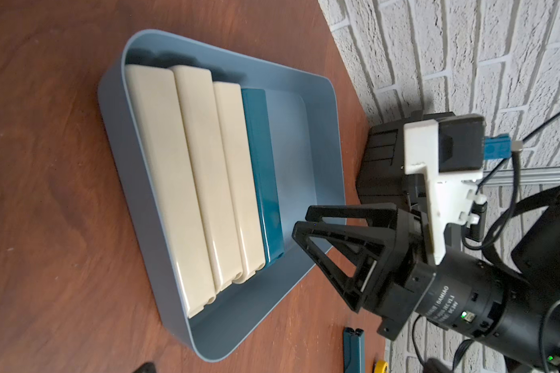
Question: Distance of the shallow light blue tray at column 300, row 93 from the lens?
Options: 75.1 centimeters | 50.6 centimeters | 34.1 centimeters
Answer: 34.1 centimeters

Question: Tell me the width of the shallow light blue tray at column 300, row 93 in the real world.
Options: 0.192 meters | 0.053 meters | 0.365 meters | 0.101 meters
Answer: 0.192 meters

